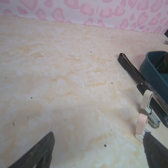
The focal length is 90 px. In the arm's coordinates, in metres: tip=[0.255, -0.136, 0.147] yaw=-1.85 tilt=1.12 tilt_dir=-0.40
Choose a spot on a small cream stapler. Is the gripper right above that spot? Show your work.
Small cream stapler: at (146, 100)
Going straight down, the gripper lands at: (81, 149)
Offset right in the image ≈ 0.158 m
Offset up in the image ≈ 0.099 m
Image right, in the arm's axes = (cos(yaw), sin(yaw)) = (cos(-1.85), sin(-1.85)) = (-0.276, -0.961)
Image up, in the arm's axes = (-sin(yaw), cos(yaw)) = (0.961, -0.276)
Move = offset right × image right + offset up × image up = 0.158 × (-0.276, -0.961) + 0.099 × (0.961, -0.276) = (0.052, -0.179) m
New position = tip + move = (0.255, -0.136) + (0.052, -0.179) = (0.307, -0.315) m
Length of the move = √(0.052² + (-0.179)²) = 0.186 m
Lined up (within 0.02 m)? 0.186 ≥ 0.02, so no
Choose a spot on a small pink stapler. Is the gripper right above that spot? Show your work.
Small pink stapler: at (141, 123)
Going straight down, the gripper lands at: (81, 149)
Offset right in the image ≈ 0.123 m
Offset up in the image ≈ 0.040 m
Image right, in the arm's axes = (cos(yaw), sin(yaw)) = (cos(-1.85), sin(-1.85)) = (-0.276, -0.961)
Image up, in the arm's axes = (-sin(yaw), cos(yaw)) = (0.961, -0.276)
Move = offset right × image right + offset up × image up = 0.123 × (-0.276, -0.961) + 0.040 × (0.961, -0.276) = (0.004, -0.129) m
New position = tip + move = (0.255, -0.136) + (0.004, -0.129) = (0.259, -0.265) m
Length of the move = √(0.004² + (-0.129)²) = 0.129 m
Lined up (within 0.02 m)? 0.129 ≥ 0.02, so no
